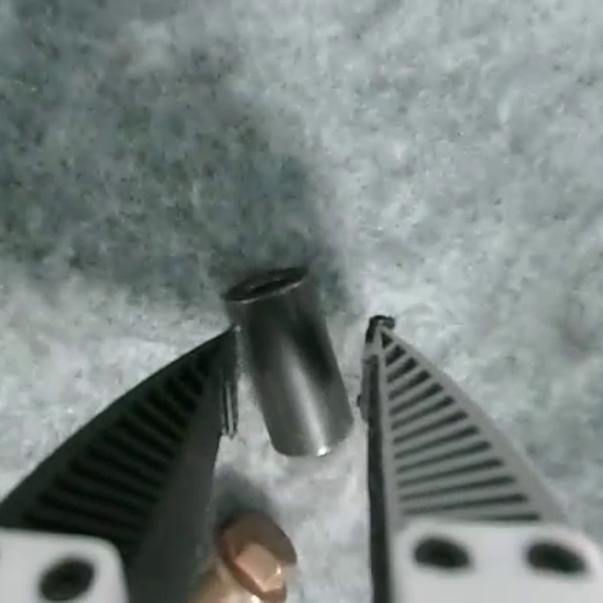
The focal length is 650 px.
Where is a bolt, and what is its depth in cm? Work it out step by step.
Location: (254, 557)
Opposite edges: (214, 553), (289, 581)
Span in the image = sqrt((289 - 214)**2 + (581 - 553)**2) = 80 px
True span ~ 1.6 cm
Distance = focal length * true span / span in the image = 650 * 1.6 / 80 = 13.0 cm
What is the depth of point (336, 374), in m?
0.130
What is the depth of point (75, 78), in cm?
12.4
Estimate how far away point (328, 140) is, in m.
0.132
